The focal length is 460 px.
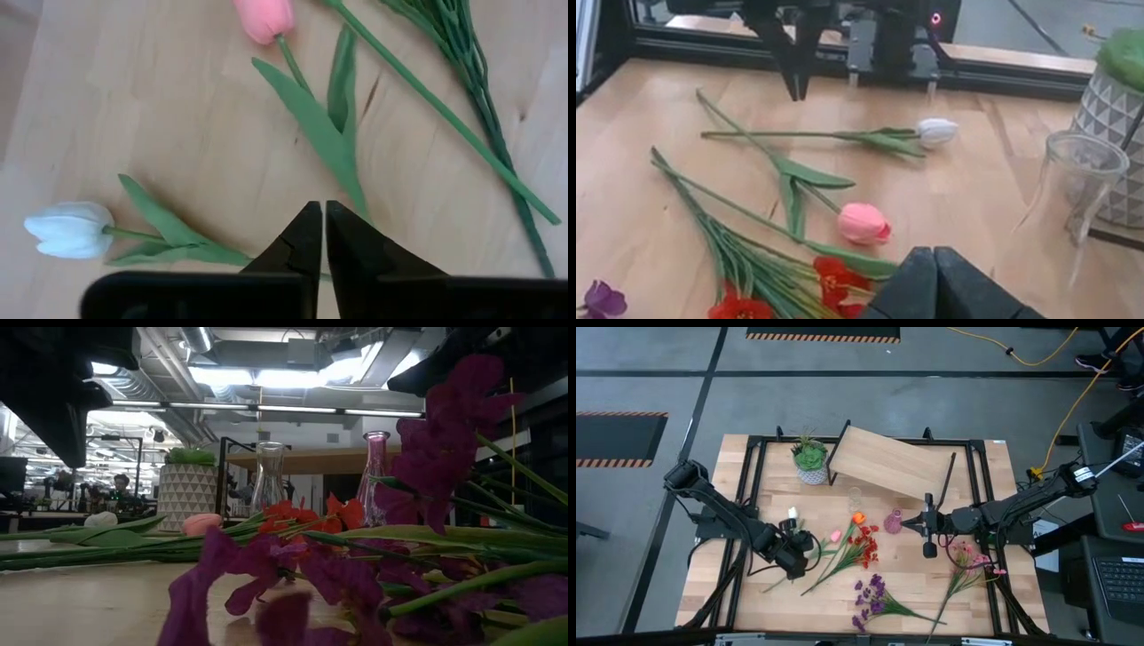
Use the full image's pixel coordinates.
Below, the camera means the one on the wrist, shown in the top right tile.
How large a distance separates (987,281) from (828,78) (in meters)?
0.567

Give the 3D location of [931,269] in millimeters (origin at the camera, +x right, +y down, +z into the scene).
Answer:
(14, 22, 89)

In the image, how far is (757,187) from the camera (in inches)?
16.80

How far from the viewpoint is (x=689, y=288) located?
1.065 ft

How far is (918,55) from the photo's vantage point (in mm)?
644

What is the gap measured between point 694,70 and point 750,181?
0.818 feet

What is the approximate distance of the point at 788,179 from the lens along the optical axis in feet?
1.402

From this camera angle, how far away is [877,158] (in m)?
0.485

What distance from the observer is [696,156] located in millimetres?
458

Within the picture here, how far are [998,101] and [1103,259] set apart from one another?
11.53 inches

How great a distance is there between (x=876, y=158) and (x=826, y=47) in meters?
0.255

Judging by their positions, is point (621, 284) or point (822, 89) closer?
point (621, 284)

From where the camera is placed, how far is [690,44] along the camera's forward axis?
2.085 feet

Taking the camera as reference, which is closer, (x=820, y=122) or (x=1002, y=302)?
(x=1002, y=302)

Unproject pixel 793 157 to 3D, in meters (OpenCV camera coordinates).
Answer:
(-0.066, -0.001, 0.474)

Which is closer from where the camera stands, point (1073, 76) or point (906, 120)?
point (906, 120)

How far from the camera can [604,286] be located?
29.4 cm
